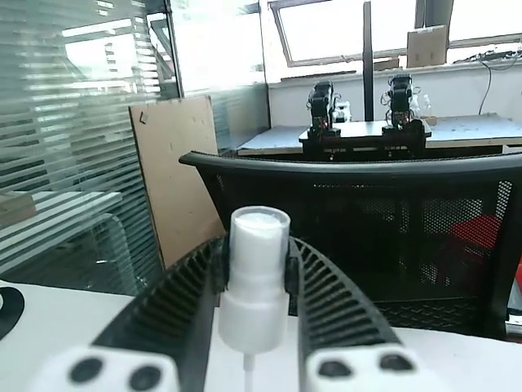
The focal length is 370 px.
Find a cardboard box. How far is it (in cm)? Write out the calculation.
Position in the image: (428, 41)
Edges: (427, 28), (427, 65)
Apparent size = 65 − 28 = 37 px
Actual size ≈ 20.5 cm
Depth = focal length × actual size / apparent size = 370 × 20.5 / 37 = 205.0 cm
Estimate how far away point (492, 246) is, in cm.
54.7
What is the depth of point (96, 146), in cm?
98.5
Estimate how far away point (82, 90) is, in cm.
94.2
